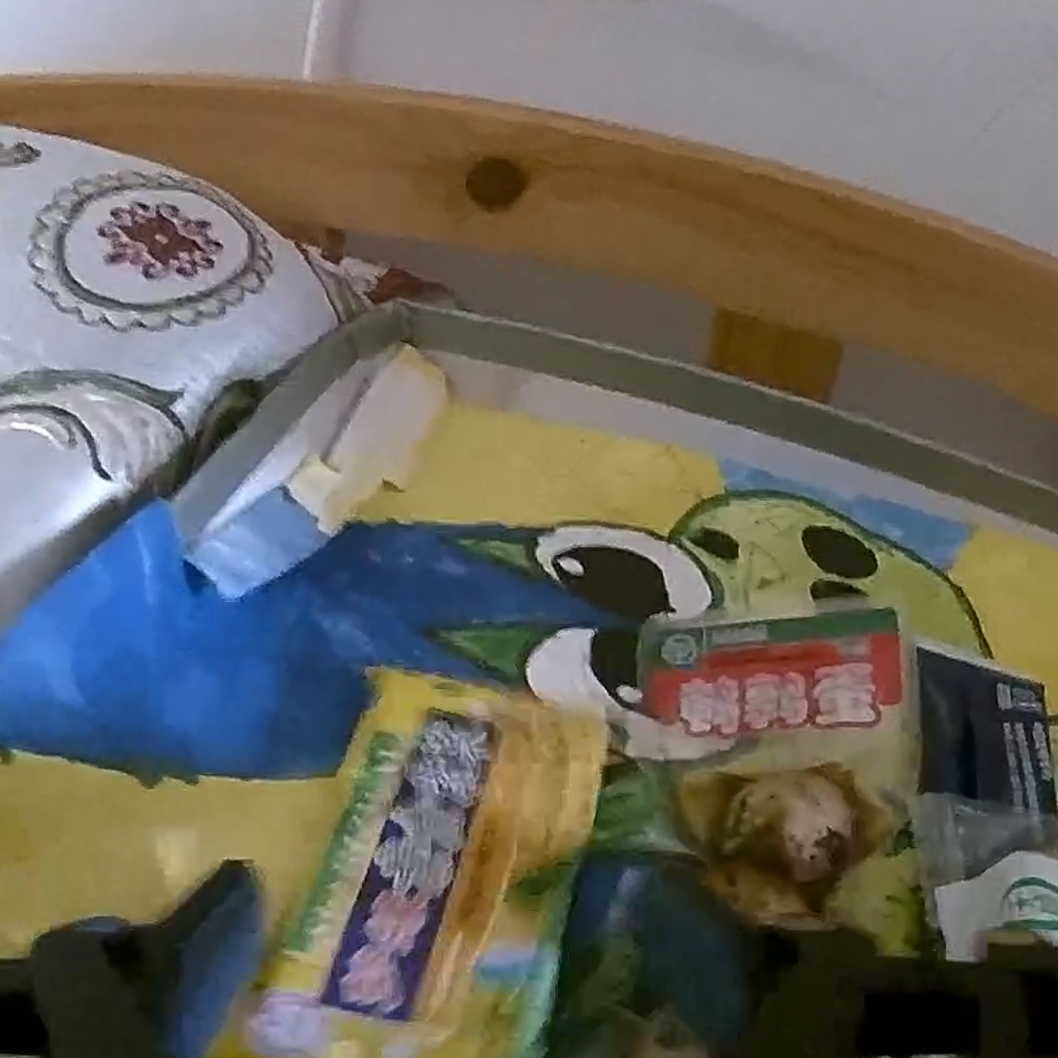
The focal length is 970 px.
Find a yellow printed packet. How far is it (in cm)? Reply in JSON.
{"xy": [405, 980], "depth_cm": 16.1}
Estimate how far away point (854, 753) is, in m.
0.197
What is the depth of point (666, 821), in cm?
19.7
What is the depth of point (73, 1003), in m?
0.081
